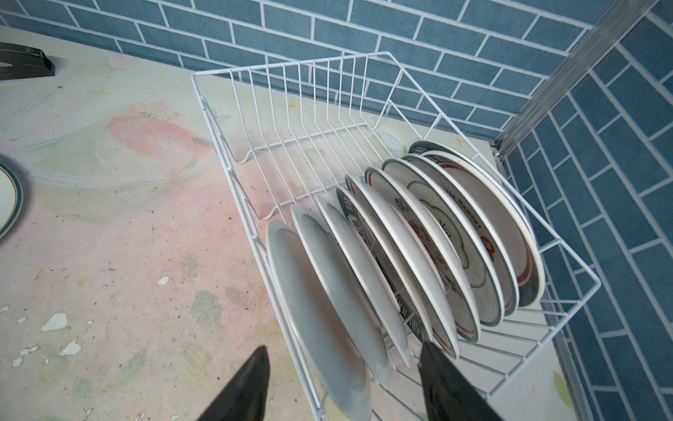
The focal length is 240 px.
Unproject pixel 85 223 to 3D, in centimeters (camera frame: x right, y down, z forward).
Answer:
(-33.5, 0.3, 30.8)

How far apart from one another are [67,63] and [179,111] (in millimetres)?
229

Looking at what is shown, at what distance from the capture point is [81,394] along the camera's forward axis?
23.2 cm

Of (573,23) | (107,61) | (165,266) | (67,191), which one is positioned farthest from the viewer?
(107,61)

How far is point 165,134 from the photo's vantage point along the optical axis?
15.71 inches

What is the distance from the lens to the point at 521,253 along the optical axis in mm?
203

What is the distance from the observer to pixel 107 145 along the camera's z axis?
1.211 feet

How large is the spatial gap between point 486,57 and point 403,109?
0.578ft

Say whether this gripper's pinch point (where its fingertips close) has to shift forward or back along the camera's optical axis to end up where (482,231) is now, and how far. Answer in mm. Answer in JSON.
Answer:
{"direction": "forward", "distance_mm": 93}

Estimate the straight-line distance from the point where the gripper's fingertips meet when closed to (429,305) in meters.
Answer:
0.099

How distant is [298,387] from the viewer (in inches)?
10.45

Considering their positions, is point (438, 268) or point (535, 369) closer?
point (438, 268)

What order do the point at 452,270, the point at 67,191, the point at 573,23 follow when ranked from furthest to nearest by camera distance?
the point at 573,23 → the point at 67,191 → the point at 452,270

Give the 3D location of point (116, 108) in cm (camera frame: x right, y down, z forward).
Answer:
(-38.9, -18.1, 40.7)

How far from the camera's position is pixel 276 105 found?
0.484m

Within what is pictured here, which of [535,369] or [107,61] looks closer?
[535,369]

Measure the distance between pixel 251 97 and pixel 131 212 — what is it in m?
0.294

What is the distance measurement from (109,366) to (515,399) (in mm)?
475

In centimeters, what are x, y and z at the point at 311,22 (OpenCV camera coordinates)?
(-5.6, -34.1, 43.5)

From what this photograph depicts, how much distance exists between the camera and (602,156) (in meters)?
0.392

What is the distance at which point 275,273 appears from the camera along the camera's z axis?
151mm

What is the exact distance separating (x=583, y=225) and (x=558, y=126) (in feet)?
0.655

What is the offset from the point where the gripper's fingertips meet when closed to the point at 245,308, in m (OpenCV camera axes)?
(-0.120, 0.052, 0.200)

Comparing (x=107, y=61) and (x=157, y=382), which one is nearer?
(x=157, y=382)

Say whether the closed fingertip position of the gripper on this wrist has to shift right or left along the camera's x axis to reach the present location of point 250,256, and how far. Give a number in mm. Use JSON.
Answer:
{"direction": "left", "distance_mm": 125}

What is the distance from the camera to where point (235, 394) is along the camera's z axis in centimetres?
7.1

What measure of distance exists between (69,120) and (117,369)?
0.381m
